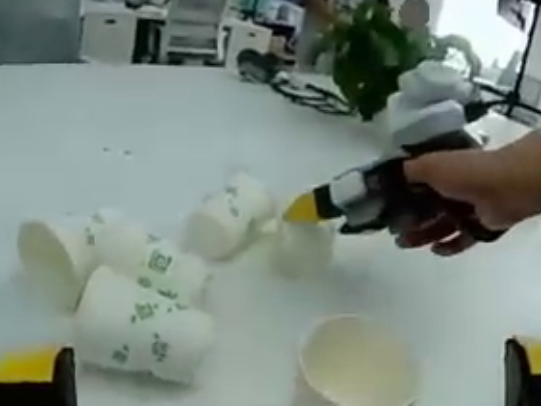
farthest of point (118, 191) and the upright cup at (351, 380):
point (118, 191)
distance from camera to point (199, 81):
103.3 centimeters
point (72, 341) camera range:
27.4 centimeters
